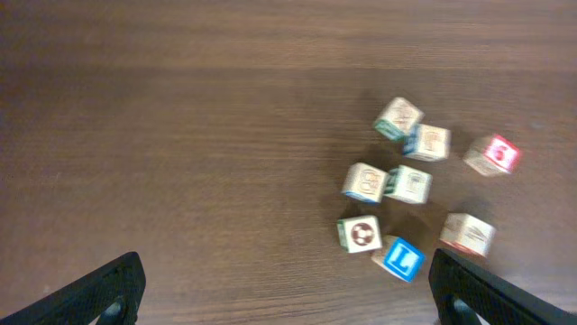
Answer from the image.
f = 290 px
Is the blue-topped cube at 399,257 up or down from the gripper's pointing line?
down
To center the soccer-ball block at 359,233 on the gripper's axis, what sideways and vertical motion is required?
66 millimetres right and 106 millimetres down
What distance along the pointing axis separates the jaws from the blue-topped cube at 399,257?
about 135 millimetres
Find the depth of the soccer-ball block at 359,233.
about 273 millimetres
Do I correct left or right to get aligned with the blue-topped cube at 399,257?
right
